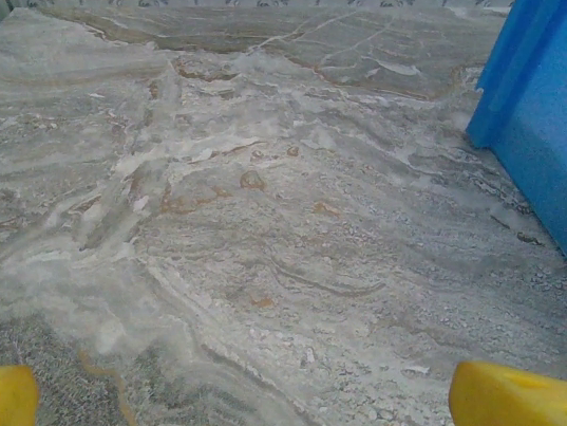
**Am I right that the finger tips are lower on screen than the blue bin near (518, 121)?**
yes

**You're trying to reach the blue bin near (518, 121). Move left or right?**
right

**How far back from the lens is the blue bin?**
about 8.3 in

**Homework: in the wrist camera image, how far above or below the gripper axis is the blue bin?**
1.3 in up

